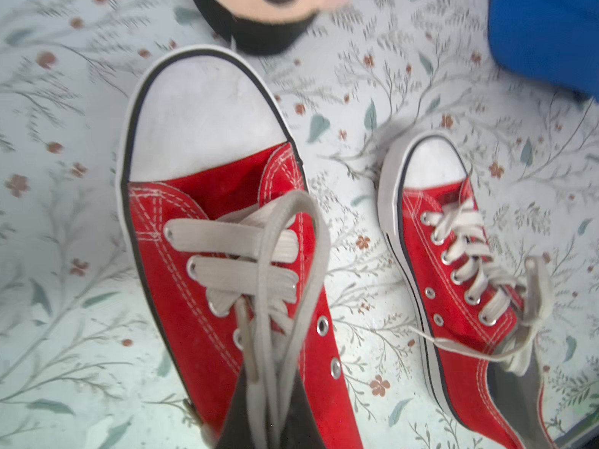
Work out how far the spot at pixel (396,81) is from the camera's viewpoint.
278 mm.
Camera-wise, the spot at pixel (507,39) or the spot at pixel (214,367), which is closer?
The spot at pixel (214,367).
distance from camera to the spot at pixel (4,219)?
175 mm.
